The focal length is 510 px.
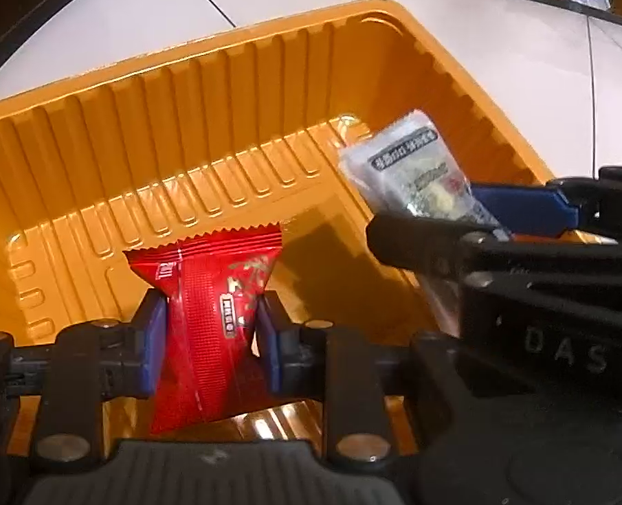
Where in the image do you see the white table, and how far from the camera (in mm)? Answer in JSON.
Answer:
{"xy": [536, 64], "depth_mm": 385}

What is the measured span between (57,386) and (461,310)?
9.3cm

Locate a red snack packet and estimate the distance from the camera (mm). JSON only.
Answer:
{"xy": [213, 305], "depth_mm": 147}

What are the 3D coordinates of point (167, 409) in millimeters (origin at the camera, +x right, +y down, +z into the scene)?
(-40, 47, 141)

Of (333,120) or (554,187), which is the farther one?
(333,120)

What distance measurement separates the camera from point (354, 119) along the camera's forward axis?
0.304 metres

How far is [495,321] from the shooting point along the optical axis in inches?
4.59

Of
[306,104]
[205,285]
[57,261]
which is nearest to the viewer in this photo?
[205,285]

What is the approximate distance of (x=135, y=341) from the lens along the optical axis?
10.8cm

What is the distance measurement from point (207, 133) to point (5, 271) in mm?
125

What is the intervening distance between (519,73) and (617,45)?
192 mm

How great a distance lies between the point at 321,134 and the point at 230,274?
0.164 m

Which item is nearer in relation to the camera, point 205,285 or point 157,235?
point 205,285

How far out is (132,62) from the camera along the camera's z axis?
0.210 m

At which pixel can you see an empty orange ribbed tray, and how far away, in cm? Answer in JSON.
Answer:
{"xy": [103, 133], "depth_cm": 21.9}

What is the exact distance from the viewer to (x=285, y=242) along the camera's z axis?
0.853 feet

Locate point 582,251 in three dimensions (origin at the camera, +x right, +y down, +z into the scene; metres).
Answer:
(0.071, 0.002, 0.121)

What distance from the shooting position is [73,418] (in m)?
0.067

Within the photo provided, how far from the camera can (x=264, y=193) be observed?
269 millimetres

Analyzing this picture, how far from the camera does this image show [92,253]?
0.769ft
